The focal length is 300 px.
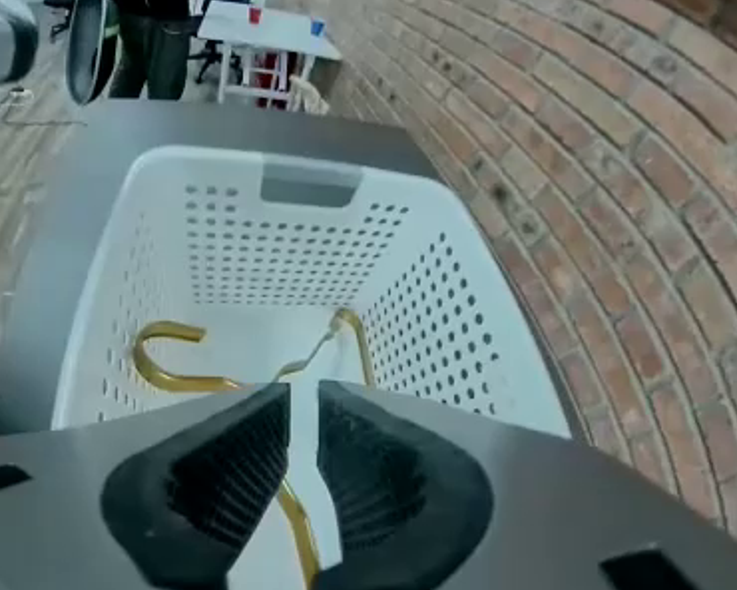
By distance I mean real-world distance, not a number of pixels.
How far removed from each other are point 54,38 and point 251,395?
4198 millimetres

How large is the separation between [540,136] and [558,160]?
60 mm

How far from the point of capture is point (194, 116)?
0.485 m

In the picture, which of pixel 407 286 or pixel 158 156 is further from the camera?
pixel 407 286

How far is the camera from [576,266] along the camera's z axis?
488 millimetres

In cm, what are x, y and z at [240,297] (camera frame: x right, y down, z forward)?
(-14.3, 0.7, 32.0)

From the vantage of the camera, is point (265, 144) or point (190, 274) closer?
point (190, 274)

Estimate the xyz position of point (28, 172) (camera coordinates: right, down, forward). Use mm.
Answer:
(-1699, -541, 844)

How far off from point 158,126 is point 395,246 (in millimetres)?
524

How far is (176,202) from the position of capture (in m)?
0.187

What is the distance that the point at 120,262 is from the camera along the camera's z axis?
0.428 feet

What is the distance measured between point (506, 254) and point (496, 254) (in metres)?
0.025

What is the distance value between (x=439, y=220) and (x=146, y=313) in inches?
9.89

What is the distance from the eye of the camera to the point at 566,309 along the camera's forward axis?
1.682ft

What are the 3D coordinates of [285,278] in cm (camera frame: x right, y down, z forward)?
(-8.6, -1.6, 30.9)

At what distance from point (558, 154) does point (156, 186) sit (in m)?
0.605

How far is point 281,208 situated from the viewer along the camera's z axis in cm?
22.8

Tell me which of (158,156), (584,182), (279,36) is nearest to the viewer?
(158,156)

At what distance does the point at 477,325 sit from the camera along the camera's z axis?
0.781 feet

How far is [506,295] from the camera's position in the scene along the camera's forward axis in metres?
0.217

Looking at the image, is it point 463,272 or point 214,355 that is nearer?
point 463,272

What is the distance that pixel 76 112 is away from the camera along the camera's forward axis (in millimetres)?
1119

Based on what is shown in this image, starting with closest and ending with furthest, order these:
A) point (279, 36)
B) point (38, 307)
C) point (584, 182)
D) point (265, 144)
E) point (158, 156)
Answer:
point (158, 156) → point (38, 307) → point (584, 182) → point (265, 144) → point (279, 36)
